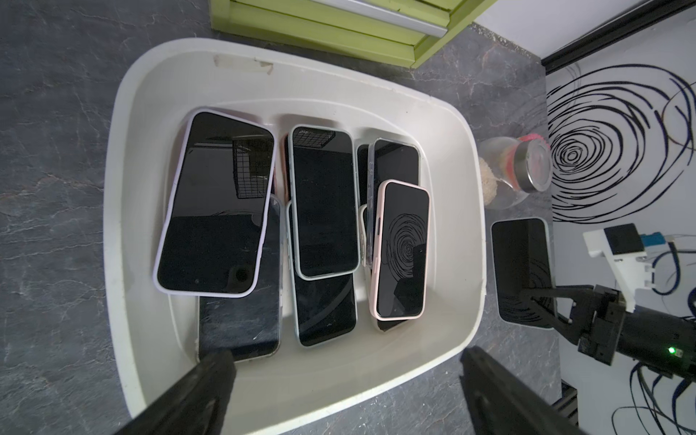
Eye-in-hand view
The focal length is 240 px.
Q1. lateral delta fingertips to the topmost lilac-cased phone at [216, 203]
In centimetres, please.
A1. 11.1 centimetres left.

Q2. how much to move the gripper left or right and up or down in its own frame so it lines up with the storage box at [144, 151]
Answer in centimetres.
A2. 14.1 centimetres left; 5.2 centimetres up.

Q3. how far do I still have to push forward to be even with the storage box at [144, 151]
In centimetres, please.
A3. Approx. 11.0 centimetres.

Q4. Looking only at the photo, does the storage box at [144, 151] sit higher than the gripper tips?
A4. Yes.

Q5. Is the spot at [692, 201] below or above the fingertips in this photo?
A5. Above.

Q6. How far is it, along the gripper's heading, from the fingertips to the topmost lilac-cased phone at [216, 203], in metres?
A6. Approx. 0.131 metres.

